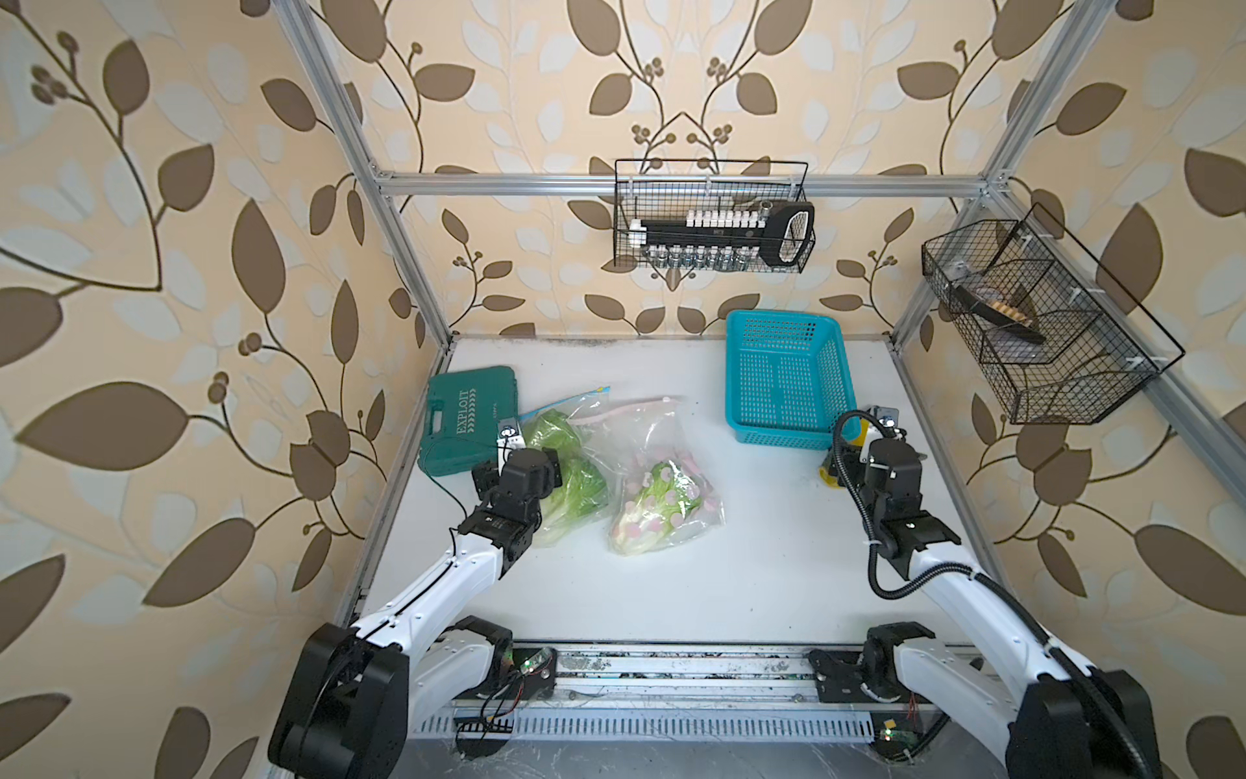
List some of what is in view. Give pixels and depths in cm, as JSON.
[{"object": "dark tool in right basket", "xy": [962, 296], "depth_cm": 77.3}, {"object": "socket set black holder", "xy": [781, 232], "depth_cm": 84.9}]
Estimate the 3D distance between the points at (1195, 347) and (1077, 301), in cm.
15.1
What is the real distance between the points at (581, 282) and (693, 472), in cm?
53.5
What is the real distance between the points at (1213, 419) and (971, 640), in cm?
40.2
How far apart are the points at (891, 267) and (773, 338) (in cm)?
30.5
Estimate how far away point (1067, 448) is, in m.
0.778
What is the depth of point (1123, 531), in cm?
68.3
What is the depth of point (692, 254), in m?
0.893
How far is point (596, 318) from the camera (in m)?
1.228
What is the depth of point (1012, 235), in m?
0.842
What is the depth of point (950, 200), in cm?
97.3
